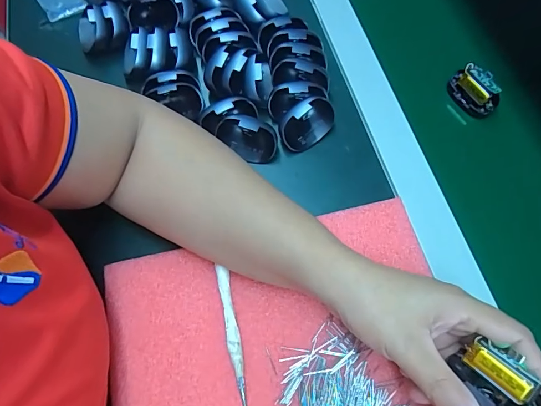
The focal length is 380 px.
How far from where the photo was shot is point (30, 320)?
0.663ft

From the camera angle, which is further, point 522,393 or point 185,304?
point 185,304

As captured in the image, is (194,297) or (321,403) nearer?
(321,403)

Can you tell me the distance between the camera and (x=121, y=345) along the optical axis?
30.2 cm

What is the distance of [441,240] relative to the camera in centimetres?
33.2

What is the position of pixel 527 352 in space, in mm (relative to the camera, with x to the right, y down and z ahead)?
(152, 88, 225)

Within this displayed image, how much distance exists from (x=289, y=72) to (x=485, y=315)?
28.0cm

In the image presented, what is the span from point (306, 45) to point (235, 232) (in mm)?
217

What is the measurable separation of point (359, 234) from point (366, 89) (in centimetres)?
16.8

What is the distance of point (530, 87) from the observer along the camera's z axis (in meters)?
0.64

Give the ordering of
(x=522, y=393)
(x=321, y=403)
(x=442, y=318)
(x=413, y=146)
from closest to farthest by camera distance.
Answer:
(x=522, y=393) → (x=442, y=318) → (x=321, y=403) → (x=413, y=146)

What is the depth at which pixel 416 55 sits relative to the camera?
0.77 metres

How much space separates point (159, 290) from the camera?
0.32m

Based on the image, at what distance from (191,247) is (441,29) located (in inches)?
26.65

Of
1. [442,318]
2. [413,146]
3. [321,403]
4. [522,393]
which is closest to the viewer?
[522,393]

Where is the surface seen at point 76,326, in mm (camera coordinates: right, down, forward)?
(-111, 71, 226)

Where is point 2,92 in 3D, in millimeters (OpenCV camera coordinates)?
(-145, -60, 210)

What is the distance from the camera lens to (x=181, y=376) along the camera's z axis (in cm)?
29.4

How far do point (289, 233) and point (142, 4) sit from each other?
32.3 centimetres

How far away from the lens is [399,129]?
0.38 meters

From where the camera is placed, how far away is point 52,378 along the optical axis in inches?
8.19

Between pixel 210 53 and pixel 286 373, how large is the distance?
30.8 centimetres
